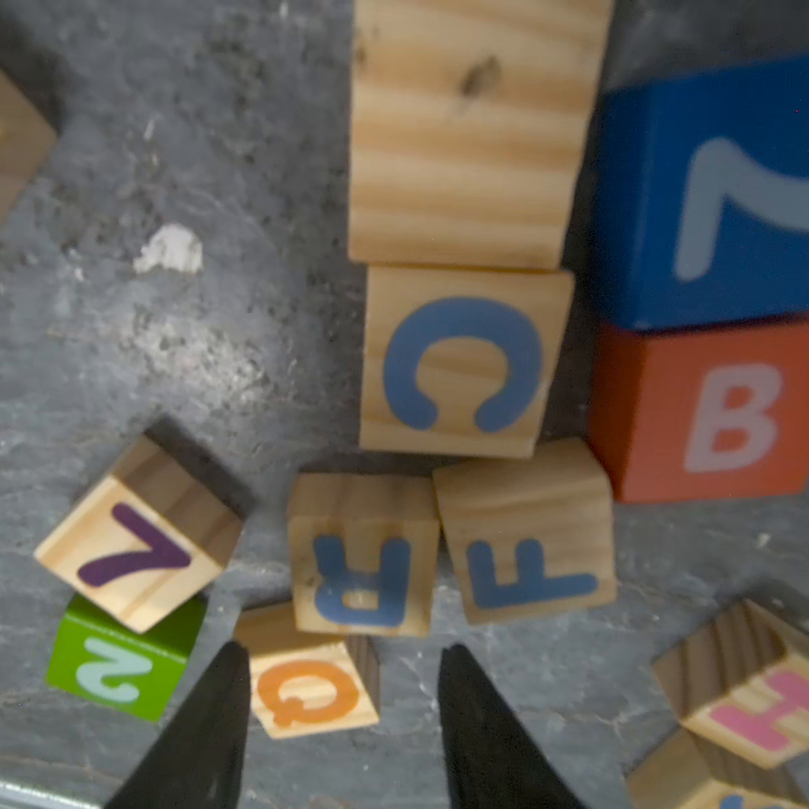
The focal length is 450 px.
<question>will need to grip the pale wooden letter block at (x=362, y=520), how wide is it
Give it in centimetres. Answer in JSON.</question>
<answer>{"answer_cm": 2.9}</answer>
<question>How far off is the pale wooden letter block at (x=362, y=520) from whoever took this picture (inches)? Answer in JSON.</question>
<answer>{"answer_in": 3.4}</answer>
